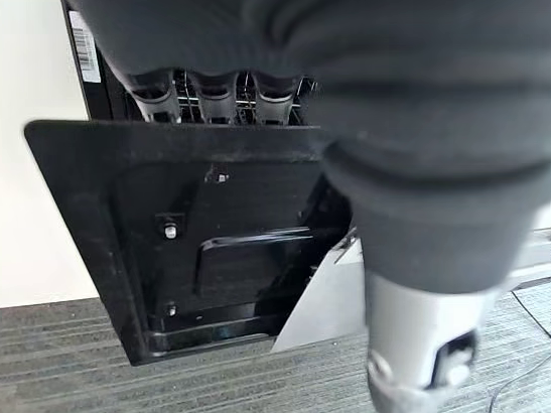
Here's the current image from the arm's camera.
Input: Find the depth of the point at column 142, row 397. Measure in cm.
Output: around 54.5 cm
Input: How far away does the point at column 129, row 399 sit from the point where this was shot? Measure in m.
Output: around 0.538 m
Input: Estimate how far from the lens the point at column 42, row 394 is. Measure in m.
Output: around 0.508 m
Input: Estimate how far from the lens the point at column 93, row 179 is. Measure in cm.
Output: around 10.6 cm
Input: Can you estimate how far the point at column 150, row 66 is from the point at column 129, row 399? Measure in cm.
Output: around 64.0 cm
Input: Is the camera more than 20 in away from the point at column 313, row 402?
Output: yes
